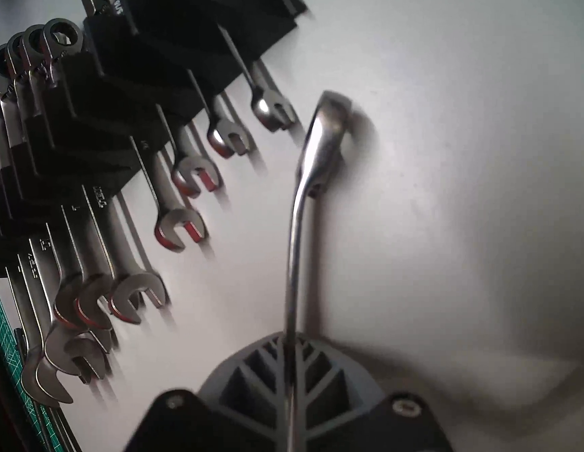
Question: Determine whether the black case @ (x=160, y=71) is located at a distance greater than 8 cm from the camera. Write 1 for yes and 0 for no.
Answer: 1

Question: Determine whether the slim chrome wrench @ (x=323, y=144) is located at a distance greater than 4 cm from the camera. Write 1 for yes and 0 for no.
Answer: 1

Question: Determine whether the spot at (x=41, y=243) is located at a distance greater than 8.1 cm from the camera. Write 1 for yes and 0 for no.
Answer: 1

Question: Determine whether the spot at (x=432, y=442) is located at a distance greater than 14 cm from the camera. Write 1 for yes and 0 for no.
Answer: 0

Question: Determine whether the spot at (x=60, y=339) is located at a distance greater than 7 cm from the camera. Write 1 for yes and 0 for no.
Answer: 1

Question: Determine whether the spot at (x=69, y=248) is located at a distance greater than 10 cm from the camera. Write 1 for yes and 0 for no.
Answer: 1

